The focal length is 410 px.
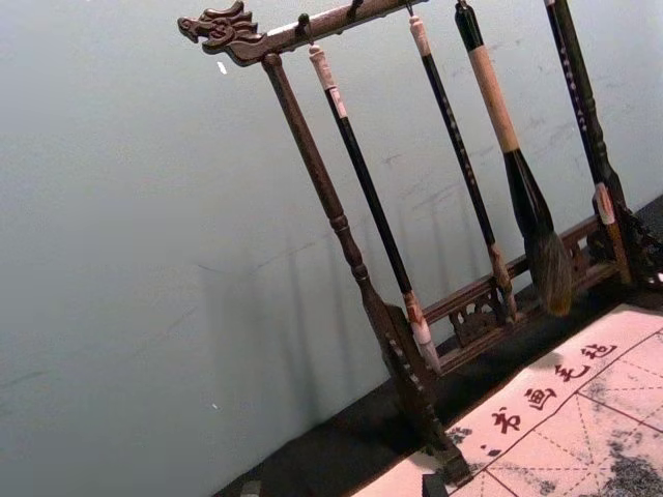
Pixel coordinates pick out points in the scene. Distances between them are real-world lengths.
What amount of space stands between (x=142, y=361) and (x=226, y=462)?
0.129m

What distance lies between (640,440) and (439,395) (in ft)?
0.380

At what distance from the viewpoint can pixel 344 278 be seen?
1.321 ft

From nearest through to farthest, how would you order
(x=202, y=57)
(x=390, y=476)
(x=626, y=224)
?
1. (x=390, y=476)
2. (x=626, y=224)
3. (x=202, y=57)

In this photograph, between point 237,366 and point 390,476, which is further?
point 237,366

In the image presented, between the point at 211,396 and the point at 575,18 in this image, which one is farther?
the point at 575,18

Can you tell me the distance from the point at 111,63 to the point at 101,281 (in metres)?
0.176

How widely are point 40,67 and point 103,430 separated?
0.305 metres

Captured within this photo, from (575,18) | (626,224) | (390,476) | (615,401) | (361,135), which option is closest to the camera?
(615,401)

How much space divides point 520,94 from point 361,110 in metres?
0.178

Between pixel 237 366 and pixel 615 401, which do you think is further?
pixel 237 366

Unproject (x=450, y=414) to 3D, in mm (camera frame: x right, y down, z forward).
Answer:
(78, 115, 271)

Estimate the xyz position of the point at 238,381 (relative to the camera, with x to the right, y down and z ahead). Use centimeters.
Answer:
(-9.0, 13.3, 38.8)

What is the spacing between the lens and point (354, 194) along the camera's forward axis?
39.0 centimetres

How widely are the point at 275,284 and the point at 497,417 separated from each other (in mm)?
216

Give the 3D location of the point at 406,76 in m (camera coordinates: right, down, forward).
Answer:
(0.070, -0.158, 0.386)

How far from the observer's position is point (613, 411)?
22.2 centimetres

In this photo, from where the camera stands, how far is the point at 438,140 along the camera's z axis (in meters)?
0.406

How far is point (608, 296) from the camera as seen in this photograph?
29.6cm

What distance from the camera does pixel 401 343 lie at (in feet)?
0.830

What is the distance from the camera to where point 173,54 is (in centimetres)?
32.8

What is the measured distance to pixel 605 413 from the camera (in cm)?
22.3

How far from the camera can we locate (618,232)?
0.980 feet
